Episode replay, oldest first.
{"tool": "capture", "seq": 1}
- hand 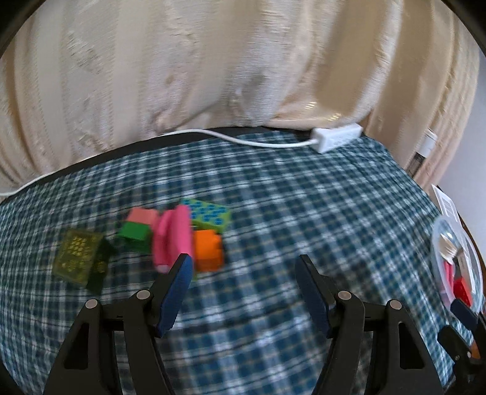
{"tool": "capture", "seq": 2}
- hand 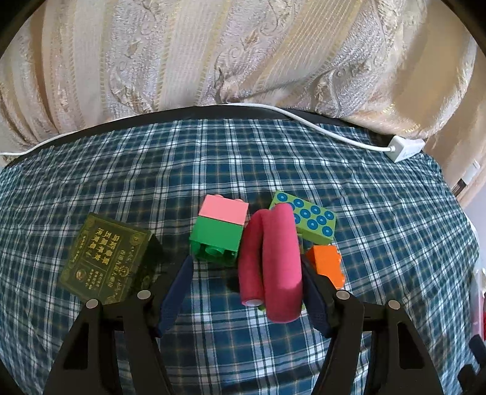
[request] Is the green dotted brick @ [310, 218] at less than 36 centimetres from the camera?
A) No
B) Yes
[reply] B
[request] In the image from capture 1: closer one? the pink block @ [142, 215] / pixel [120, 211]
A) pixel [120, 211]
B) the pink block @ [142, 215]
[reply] B
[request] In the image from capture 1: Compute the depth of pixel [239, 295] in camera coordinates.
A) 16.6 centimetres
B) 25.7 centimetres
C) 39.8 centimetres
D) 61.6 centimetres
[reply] A
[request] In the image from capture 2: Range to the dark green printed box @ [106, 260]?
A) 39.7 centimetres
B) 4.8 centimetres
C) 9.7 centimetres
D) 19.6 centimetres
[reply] C
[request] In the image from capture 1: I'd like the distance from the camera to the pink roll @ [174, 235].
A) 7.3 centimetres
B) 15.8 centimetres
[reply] B
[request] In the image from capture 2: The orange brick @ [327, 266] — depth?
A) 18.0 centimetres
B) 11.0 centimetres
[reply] B
